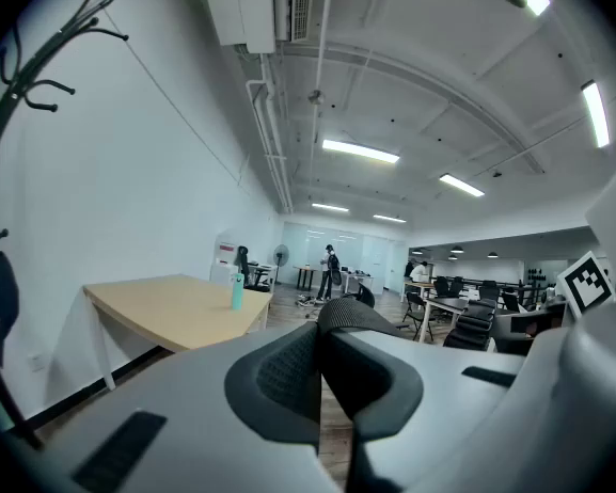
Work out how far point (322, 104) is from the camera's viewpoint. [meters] Estimated at 2.503 meters.
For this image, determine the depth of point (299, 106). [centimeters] Roughly 260.6 centimeters from the viewpoint.
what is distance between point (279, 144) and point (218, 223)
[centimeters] The distance is about 162.4 centimeters.
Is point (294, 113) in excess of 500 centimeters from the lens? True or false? false
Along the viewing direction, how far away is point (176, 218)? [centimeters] Point (176, 218) sits about 143.0 centimeters away.
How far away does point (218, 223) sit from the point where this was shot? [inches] The camera is 89.6 inches from point (218, 223).
